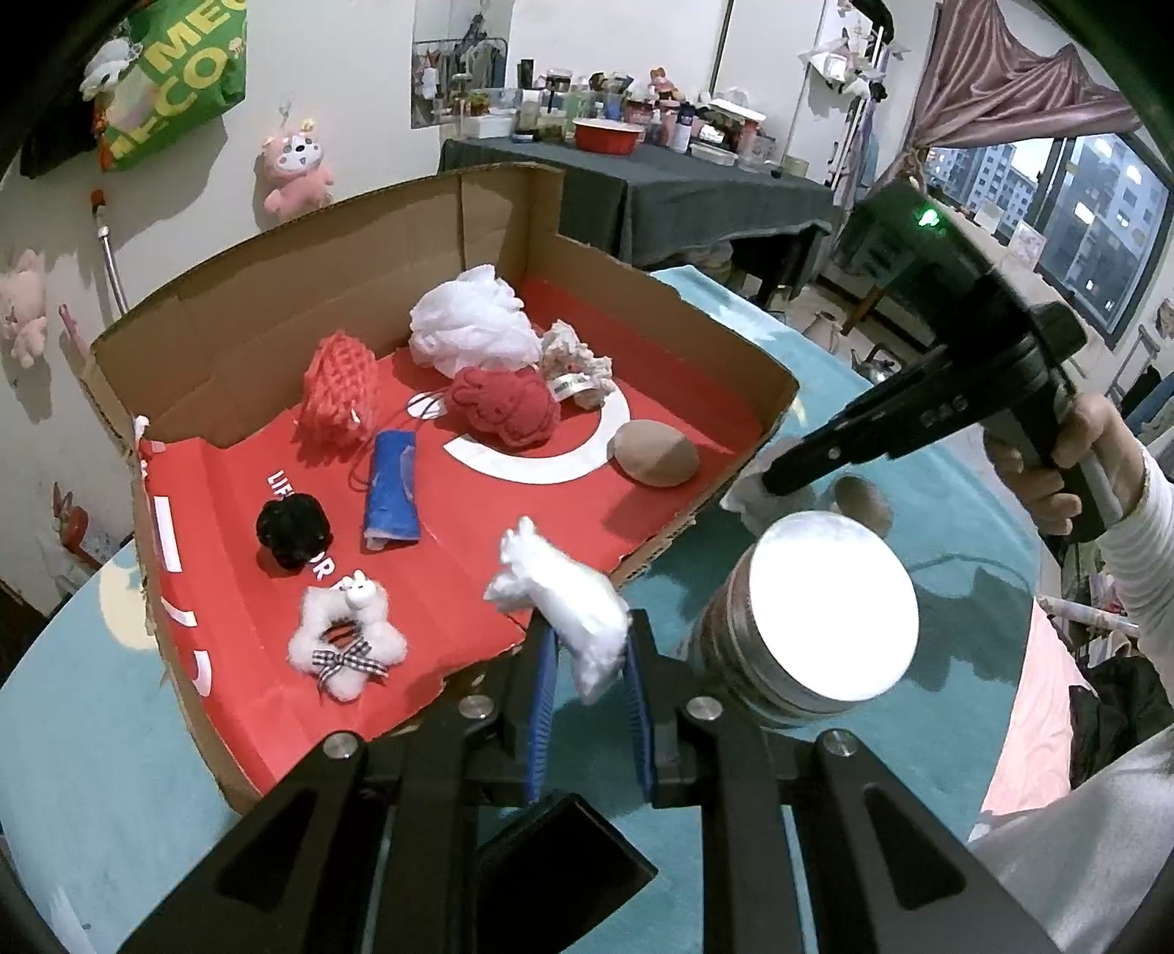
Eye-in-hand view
farther from camera: the red knitted toy near (x=507, y=407) or the white cotton wad near (x=569, y=602)?
(1) the red knitted toy (2) the white cotton wad
-> (1) the red knitted toy
farther from camera: the metal lid near (x=822, y=617) or the open cardboard box near (x=456, y=213)?
(1) the metal lid (2) the open cardboard box
-> (2) the open cardboard box
farther from camera: the cluttered dark table near (x=661, y=183) or the blue pouch near (x=393, y=488)?
(1) the cluttered dark table (2) the blue pouch
-> (1) the cluttered dark table
How far should the jaws open to grab the red knitted toy near (x=507, y=407)?
(1) 3.2cm (2) 7.3cm (3) 4.9cm (4) 2.2cm
-> (3) 4.9cm
distance camera the black pom-pom near (x=294, y=528)
(1) 37.5cm (2) 19.6cm
-> (2) 19.6cm
